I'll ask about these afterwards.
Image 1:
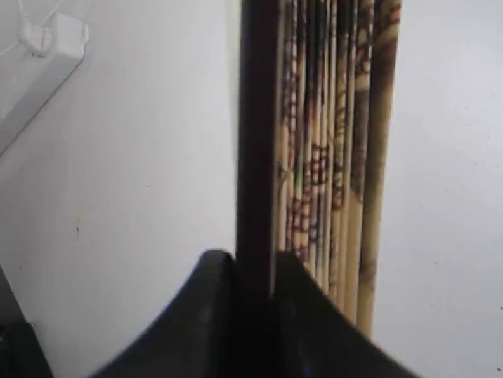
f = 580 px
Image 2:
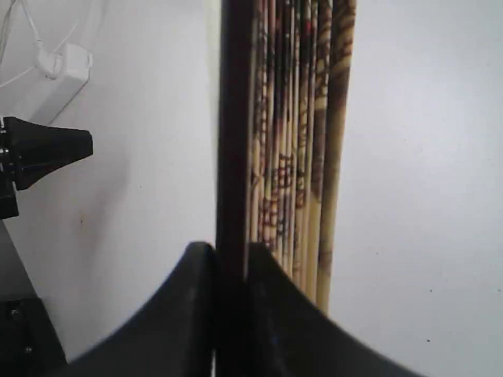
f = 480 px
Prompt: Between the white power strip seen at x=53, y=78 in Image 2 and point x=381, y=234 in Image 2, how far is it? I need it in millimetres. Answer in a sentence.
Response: They're about 499 millimeters apart.

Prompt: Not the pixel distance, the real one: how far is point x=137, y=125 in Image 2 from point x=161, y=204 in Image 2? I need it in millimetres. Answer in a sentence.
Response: I'd say 108 millimeters.

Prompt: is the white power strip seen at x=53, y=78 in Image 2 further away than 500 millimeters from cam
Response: Yes

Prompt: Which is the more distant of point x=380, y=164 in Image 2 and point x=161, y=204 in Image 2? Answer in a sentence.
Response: Point x=161, y=204 in Image 2 is further.

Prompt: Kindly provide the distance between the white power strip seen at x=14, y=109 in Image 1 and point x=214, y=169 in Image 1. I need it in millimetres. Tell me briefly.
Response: ~386 millimeters

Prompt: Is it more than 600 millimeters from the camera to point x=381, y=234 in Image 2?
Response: No

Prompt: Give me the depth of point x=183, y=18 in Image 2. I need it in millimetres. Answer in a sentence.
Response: Its depth is about 474 millimeters.

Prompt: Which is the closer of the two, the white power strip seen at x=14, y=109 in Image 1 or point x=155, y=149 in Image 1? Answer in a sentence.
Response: Point x=155, y=149 in Image 1 is the nearer one.

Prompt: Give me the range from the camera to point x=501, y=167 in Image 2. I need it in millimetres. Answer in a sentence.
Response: The depth is 244 millimeters.

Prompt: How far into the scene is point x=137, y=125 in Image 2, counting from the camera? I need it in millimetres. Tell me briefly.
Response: About 511 millimeters.

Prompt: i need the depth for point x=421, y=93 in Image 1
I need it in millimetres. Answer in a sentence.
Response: It's roughly 298 millimeters from the lens.

